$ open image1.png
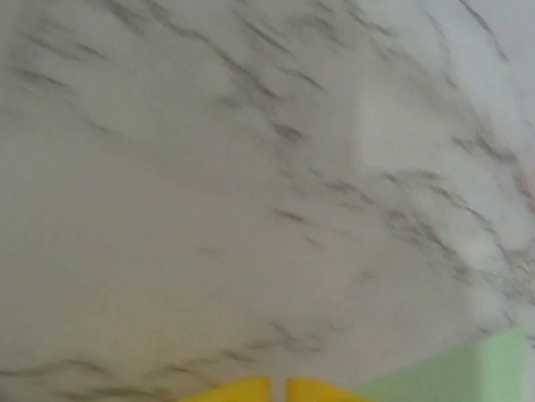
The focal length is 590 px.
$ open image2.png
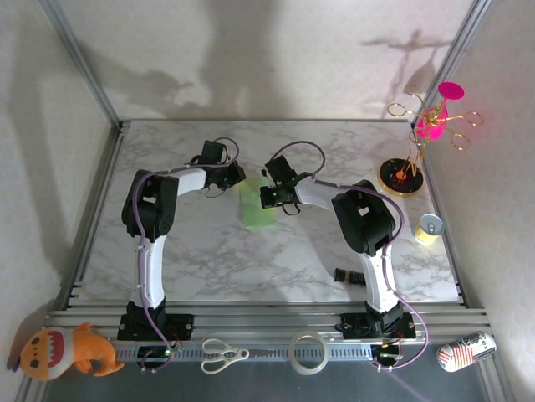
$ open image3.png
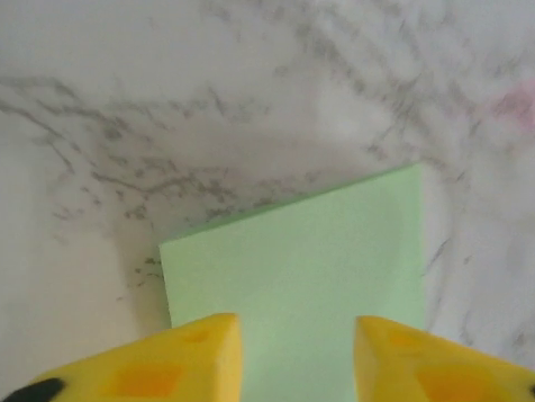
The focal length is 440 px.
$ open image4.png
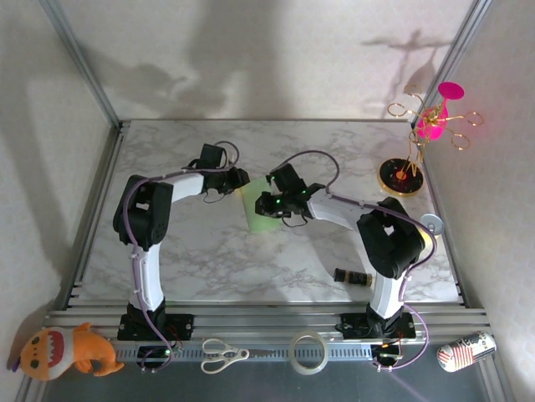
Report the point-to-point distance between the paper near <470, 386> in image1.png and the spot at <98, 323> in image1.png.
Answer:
8.9 cm
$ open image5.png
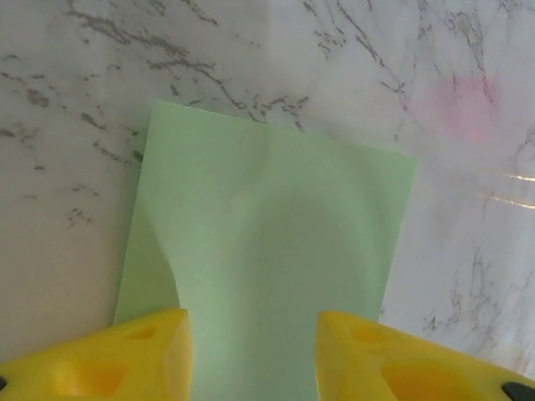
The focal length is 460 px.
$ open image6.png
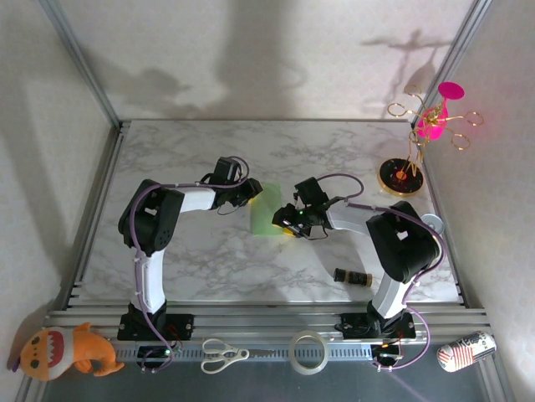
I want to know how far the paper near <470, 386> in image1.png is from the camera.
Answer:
12.9 cm
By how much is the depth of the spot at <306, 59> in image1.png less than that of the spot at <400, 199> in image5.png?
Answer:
6.0 cm
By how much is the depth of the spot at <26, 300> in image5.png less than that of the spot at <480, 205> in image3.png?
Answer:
11.2 cm
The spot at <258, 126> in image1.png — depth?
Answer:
9.0 cm
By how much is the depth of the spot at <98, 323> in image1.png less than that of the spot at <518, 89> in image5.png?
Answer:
15.0 cm
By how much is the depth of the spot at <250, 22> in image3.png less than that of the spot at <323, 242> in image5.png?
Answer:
2.1 cm
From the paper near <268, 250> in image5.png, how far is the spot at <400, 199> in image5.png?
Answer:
6.5 cm
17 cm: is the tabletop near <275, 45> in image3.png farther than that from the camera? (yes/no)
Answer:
no
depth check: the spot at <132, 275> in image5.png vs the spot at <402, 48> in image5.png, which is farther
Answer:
the spot at <402, 48> in image5.png
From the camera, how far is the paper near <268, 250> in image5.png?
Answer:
10.9 cm
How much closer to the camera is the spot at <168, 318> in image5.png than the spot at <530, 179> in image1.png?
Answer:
5.5 cm
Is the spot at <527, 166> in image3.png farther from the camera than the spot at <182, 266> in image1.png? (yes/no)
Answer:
yes
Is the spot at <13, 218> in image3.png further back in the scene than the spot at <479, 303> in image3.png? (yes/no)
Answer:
no
